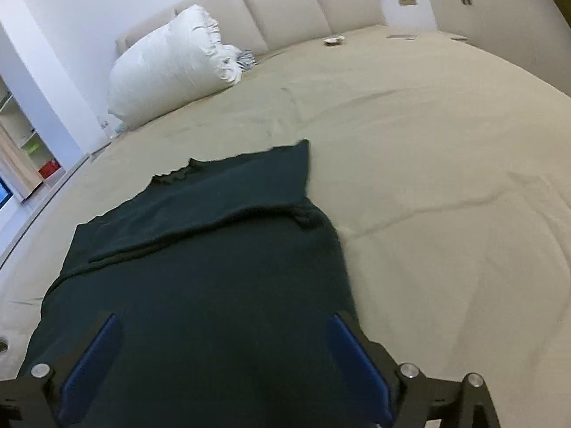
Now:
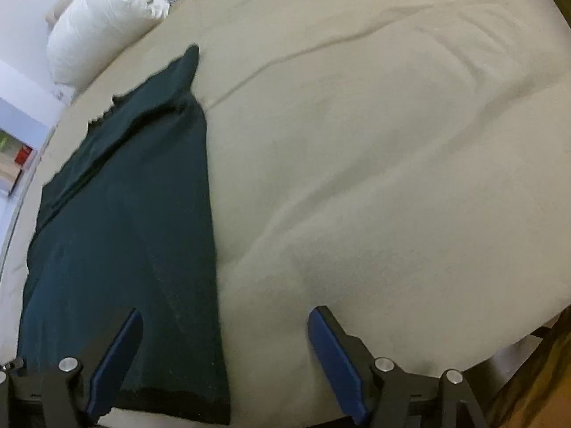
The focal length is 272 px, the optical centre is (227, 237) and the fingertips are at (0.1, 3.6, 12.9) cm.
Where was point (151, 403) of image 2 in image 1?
out of view
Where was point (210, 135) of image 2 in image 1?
[356, 277]
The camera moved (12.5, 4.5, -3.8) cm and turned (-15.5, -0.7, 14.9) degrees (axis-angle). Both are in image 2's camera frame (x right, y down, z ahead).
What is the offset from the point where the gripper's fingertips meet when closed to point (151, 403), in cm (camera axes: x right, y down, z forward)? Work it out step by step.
Match in image 1: out of view, so can't triangulate
Depth ≈ 15.6 cm
Right of the camera ≈ -5.2 cm
Down from the camera ≈ 11.4 cm
From the fingertips = (right, down, depth) - fingertips = (-5.2, 11.4, 15.6) - (0.1, 3.6, 12.9) = (-5.3, 7.8, 2.7) cm
Between the fingers? no
